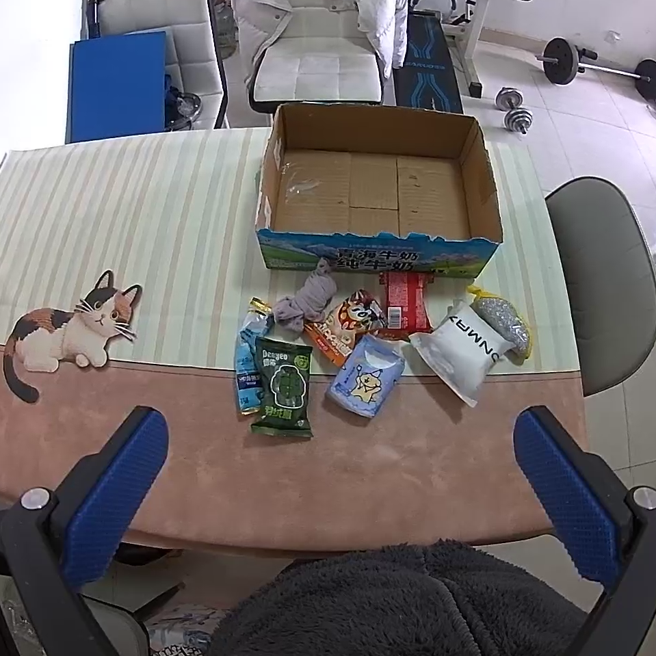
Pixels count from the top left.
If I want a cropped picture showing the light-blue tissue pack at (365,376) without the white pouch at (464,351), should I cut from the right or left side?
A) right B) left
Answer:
A
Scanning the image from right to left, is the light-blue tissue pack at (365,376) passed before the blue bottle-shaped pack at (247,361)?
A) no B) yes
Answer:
B
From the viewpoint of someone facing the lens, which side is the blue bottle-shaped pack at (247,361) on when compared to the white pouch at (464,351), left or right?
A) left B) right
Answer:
B
